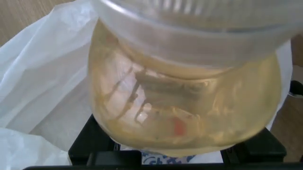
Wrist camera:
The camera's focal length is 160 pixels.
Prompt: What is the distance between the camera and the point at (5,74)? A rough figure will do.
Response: roughly 15 centimeters

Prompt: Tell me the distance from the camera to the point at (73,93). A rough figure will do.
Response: roughly 23 centimeters

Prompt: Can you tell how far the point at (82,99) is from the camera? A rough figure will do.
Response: roughly 24 centimeters

